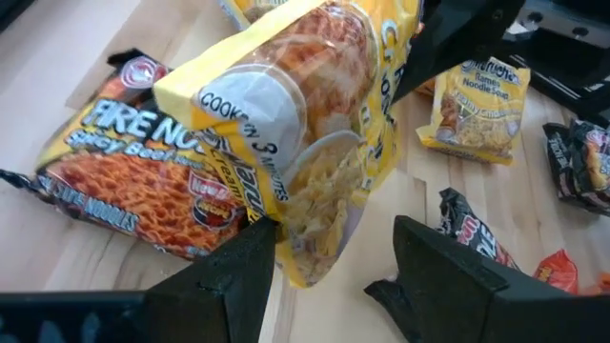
what depth is pixel (364, 23) at
Options: 10.7 cm | 45.5 cm | 28.1 cm | 17.3 cm
Answer: 10.7 cm
Given pixel (49, 49) and pixel (49, 307), return the one closer to the camera.
Options: pixel (49, 307) | pixel (49, 49)
Answer: pixel (49, 307)
What distance separates pixel (364, 23) from pixel (49, 307)?
Options: 11.0 cm | 24.1 cm | 52.5 cm
Answer: 11.0 cm
For this image, determine the depth of pixel (486, 260).
Options: 7.1 cm | 3.6 cm
Answer: 7.1 cm
How much farther than pixel (242, 296) is pixel (301, 305) from the camera?
Options: 14.4 cm | 8.2 cm
Answer: 14.4 cm
